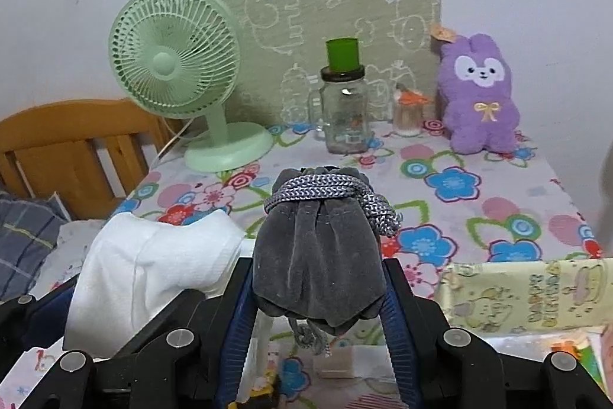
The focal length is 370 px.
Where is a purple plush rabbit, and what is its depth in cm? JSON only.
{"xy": [483, 119], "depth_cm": 54.2}
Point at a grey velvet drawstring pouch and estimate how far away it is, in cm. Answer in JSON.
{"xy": [318, 258], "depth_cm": 10.7}
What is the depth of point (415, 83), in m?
0.68
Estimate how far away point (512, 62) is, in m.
0.62
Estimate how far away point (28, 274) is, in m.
0.69
